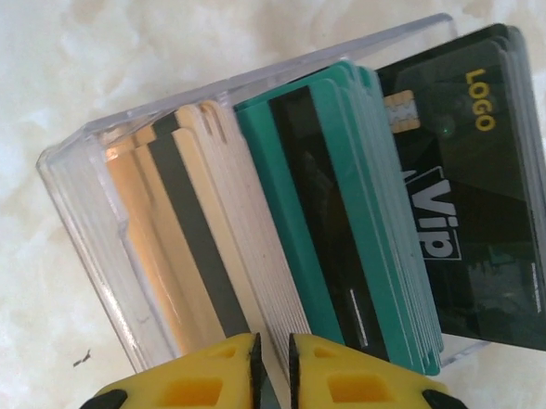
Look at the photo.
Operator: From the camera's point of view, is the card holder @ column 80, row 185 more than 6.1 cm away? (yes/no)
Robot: yes
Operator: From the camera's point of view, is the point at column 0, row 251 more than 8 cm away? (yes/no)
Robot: yes
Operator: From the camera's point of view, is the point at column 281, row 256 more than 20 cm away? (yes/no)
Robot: no
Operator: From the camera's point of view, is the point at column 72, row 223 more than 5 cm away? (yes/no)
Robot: yes
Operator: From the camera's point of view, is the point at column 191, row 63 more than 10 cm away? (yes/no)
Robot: yes
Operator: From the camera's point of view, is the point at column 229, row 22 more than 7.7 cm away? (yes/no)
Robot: yes
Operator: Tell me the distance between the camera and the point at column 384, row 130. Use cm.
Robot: 9.2
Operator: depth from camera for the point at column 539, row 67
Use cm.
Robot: 21.2
